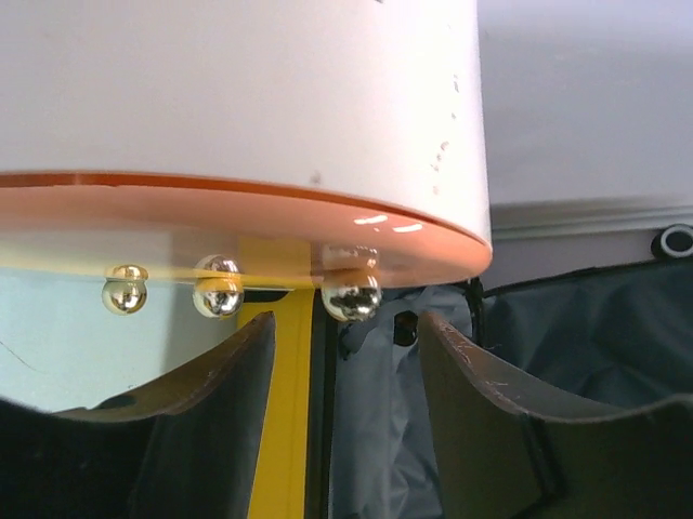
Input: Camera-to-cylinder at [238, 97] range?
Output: 8.5cm
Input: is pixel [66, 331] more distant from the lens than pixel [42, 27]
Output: Yep
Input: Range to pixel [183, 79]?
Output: 8.3cm
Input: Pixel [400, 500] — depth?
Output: 60.0cm
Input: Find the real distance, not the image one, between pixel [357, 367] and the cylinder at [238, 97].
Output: 47.3cm
